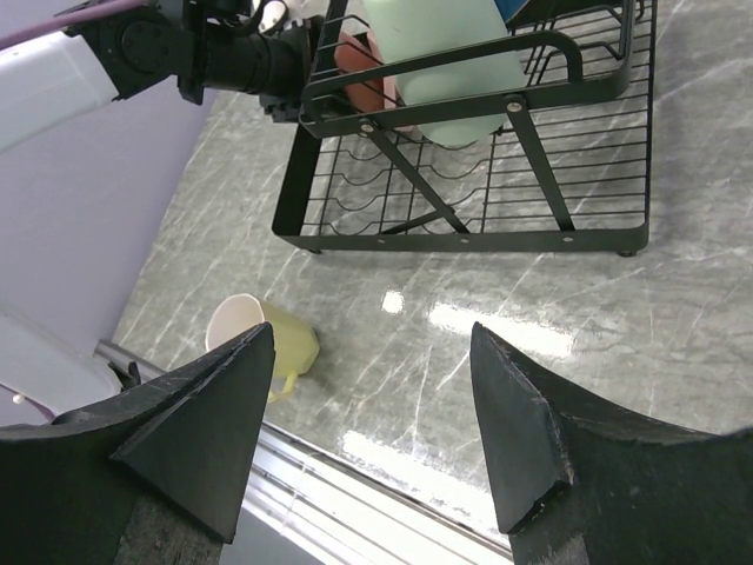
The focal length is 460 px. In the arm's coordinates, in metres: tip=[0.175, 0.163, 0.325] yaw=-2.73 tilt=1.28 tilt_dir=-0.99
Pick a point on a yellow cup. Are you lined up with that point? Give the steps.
Yellow cup: pixel (239, 312)
Spot straight below the gripper: (561, 412)
Error right in the image ≈ -0.304 m
Error up in the image ≈ 0.110 m
Image right, in the arm's axes = (cos(yaw), sin(yaw)) = (cos(-2.73), sin(-2.73)) = (-0.916, -0.400)
Image up, in the arm's axes = (-sin(yaw), cos(yaw)) = (0.400, -0.916)
Move = error right × image right + error up × image up = -0.304 × (-0.916, -0.400) + 0.110 × (0.400, -0.916) = (0.322, 0.021) m
New position = tip + move = (0.175, 0.163) + (0.322, 0.021) = (0.497, 0.184) m
Distance to move = √(0.322² + 0.021²) = 0.323 m
Lined up (within 0.02 m)? 0.323 ≥ 0.02, so no
